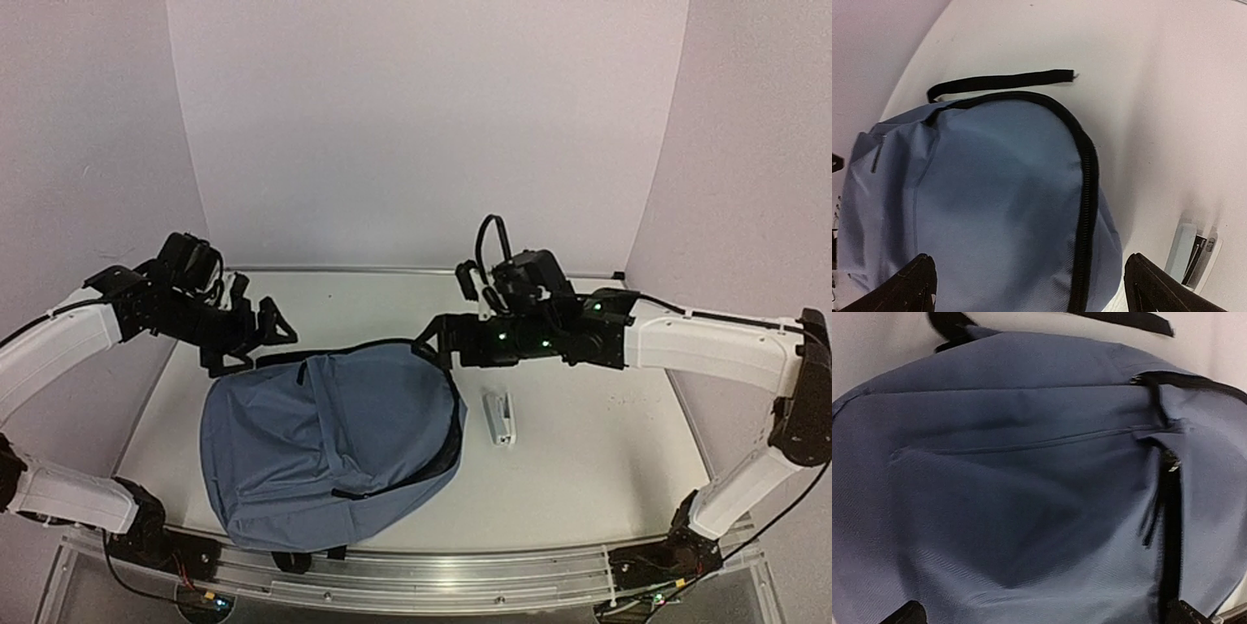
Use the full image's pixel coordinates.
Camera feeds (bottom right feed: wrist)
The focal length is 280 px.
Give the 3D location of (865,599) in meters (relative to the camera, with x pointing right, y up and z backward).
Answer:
(-0.094, -0.070, -0.121)

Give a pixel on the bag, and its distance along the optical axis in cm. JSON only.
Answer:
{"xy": [1023, 521], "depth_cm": 14.6}

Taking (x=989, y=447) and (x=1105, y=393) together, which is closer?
(x=989, y=447)

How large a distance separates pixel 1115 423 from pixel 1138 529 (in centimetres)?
6.6

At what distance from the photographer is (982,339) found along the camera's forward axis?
0.556 feet

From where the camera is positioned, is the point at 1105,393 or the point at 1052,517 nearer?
the point at 1052,517

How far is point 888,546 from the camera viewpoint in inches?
4.82

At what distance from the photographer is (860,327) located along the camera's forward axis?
0.18 metres

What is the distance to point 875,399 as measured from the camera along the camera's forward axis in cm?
12.5

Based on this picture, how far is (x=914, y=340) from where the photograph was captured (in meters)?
0.20

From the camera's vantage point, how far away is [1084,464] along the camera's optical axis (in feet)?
0.52

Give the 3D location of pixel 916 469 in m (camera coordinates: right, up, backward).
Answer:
(-0.061, -0.001, -0.132)

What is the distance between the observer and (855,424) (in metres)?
0.12

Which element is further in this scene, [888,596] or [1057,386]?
[1057,386]

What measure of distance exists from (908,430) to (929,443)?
13 mm

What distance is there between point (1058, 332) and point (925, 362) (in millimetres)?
150

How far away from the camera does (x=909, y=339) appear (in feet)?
0.66

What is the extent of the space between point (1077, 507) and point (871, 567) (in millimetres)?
113
